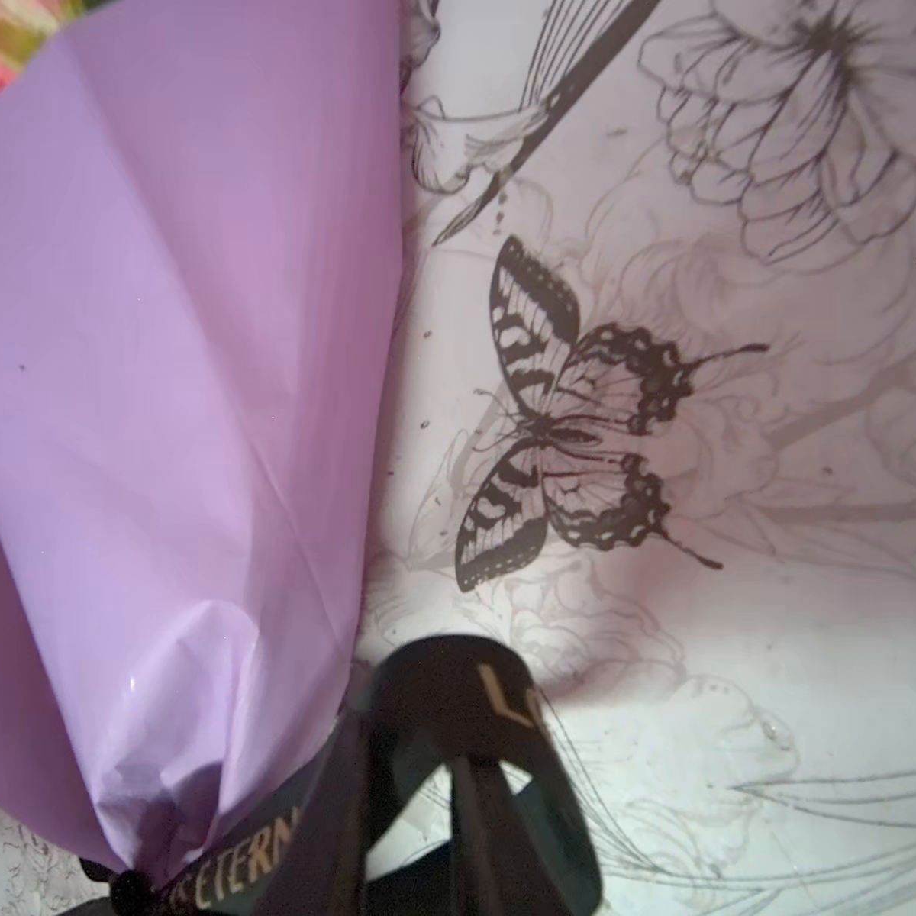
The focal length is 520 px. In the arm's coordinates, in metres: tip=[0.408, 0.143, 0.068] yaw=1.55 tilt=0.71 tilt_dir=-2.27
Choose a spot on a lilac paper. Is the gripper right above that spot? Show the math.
Lilac paper: at (151, 230)
Where the gripper would land: (515, 632)
Gap right in the image ≈ -0.065 m
Gap up in the image ≈ 0.096 m
Image right, in the arm's axes = (cos(yaw), sin(yaw)) = (cos(1.55), sin(1.55)) = (0.021, 1.000)
Image up, in the arm's axes = (-sin(yaw), cos(yaw)) = (-1.000, 0.021)
Move = gap right × image right + gap up × image up = -0.065 × (0.021, 1.000) + 0.096 × (-1.000, 0.021) = (-0.097, -0.063) m
Target = tip + move = (0.408, 0.143) + (-0.097, -0.063) = (0.311, 0.080) m
Distance to move = √((-0.097)² + (-0.063)²) = 0.116 m
Lined up (within 0.02 m)? 0.116 ≥ 0.02, so no
